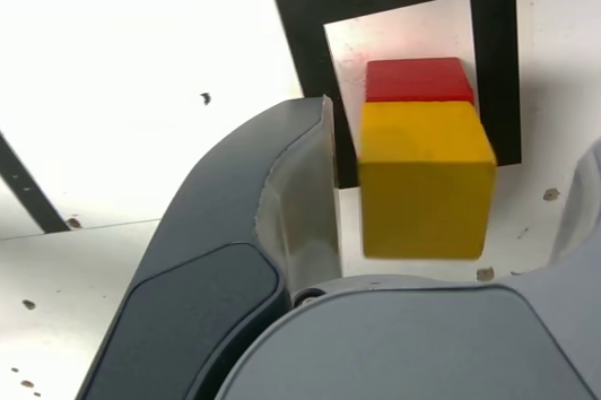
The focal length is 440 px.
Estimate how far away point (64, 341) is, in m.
0.34
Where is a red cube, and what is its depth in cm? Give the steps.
Position in the image: (416, 79)
Opposite edges: (366, 78), (468, 81)
Size in pixels = √((468 − 366)² + (81 − 78)²) = 102 px
Real size ≈ 4.0 cm
Distance from the camera = focal length × real size / size in pixels = 440 × 4.0 / 102 = 17.3 cm
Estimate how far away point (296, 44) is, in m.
0.20
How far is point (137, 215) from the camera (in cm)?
26.1
